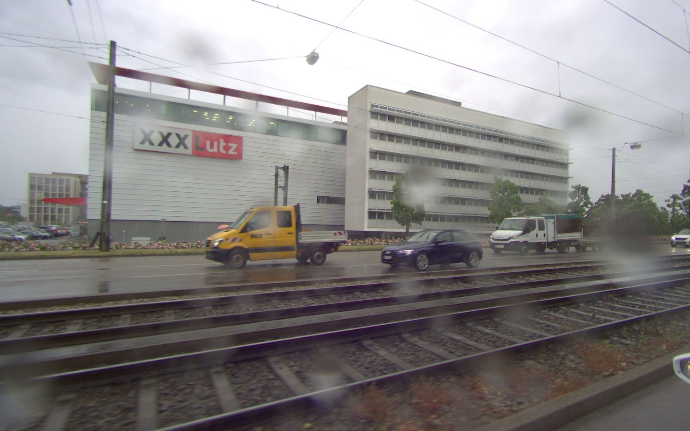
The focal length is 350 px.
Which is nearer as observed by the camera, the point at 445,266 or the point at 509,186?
the point at 445,266

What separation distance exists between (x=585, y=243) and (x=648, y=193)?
1340 inches

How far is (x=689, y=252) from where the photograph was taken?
21258mm

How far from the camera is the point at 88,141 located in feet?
188

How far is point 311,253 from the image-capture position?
15944 mm

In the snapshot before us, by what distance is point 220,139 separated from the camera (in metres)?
66.3

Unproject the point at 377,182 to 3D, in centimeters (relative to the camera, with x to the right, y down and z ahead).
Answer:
(527, -607, 6324)

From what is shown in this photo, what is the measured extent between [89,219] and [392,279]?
64979mm

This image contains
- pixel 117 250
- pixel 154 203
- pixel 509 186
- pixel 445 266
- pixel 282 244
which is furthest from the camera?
pixel 154 203

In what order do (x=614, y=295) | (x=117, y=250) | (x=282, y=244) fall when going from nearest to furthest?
(x=614, y=295) → (x=282, y=244) → (x=117, y=250)

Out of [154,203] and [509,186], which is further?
[154,203]

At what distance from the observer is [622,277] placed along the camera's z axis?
10.1m

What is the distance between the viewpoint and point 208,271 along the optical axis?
11447 millimetres

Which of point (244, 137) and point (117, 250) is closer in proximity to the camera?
point (117, 250)

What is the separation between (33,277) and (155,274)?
2926 mm

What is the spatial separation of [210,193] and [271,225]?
57.1m

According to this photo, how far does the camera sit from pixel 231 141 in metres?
67.3

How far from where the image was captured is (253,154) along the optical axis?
69.7 metres

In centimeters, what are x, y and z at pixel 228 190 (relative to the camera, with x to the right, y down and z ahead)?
(-2277, -496, 6748)

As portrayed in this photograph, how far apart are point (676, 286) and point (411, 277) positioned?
23.9ft

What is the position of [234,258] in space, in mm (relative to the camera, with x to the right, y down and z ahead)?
(-4153, 1423, 12932)

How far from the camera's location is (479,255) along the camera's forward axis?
1399 centimetres

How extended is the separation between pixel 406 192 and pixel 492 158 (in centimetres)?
5024
